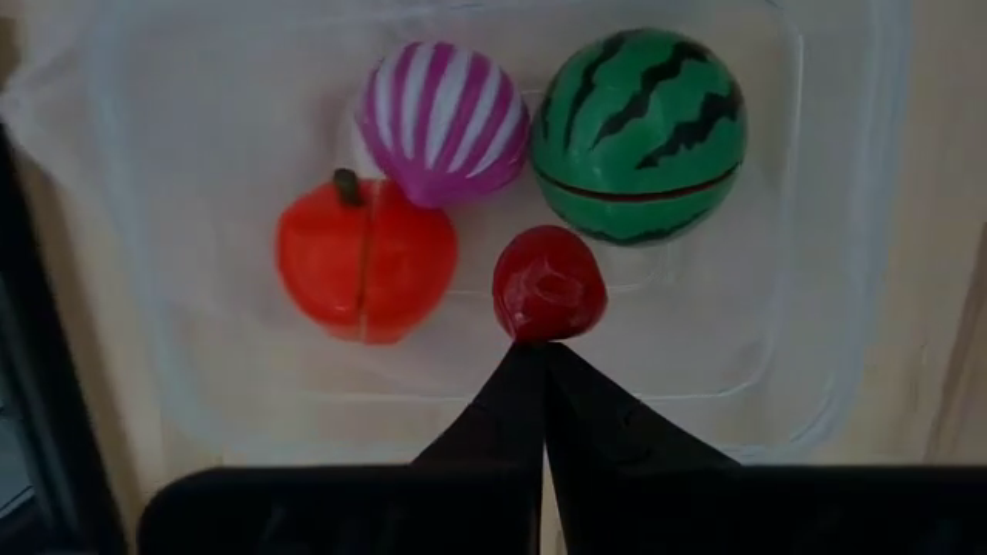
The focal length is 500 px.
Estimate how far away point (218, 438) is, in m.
0.239
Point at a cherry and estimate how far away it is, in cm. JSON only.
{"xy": [549, 290], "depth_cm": 10.1}
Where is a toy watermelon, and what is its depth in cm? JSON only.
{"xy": [639, 131], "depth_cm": 12.3}
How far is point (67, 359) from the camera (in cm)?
23.2
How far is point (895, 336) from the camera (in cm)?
19.5
